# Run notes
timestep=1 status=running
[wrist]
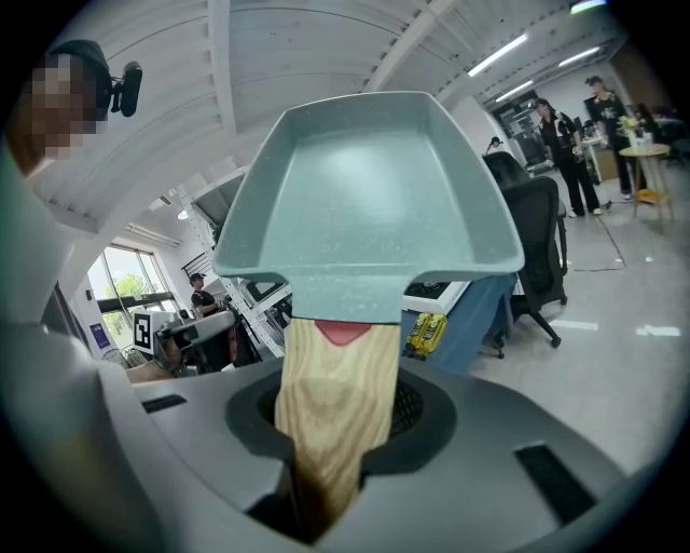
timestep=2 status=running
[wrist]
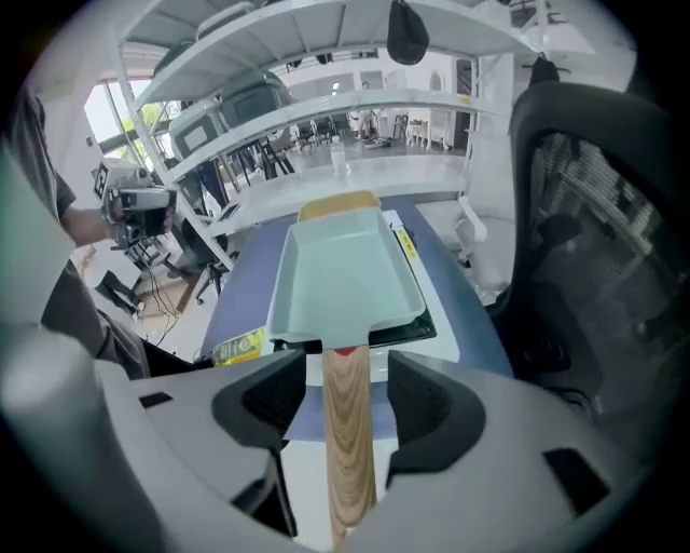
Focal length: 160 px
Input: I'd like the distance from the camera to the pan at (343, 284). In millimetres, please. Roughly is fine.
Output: 221 mm
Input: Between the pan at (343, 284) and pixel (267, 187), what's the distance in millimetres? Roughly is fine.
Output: 1085 mm
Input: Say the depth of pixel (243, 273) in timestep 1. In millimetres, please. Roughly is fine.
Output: 92 mm
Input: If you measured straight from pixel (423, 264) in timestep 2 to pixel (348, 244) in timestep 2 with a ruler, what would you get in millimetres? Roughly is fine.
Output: 183 mm
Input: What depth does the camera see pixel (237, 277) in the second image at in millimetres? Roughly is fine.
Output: 411 mm
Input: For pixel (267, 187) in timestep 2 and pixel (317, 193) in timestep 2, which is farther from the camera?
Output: pixel (267, 187) in timestep 2
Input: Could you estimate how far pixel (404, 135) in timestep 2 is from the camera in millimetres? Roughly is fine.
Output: 3104 mm
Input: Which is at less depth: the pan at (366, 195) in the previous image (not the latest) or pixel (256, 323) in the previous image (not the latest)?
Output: the pan at (366, 195) in the previous image (not the latest)
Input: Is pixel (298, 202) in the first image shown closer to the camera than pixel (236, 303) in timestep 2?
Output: yep
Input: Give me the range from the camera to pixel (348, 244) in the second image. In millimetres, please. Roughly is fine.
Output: 267 mm
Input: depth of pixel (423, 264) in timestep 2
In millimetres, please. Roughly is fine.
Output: 336 mm
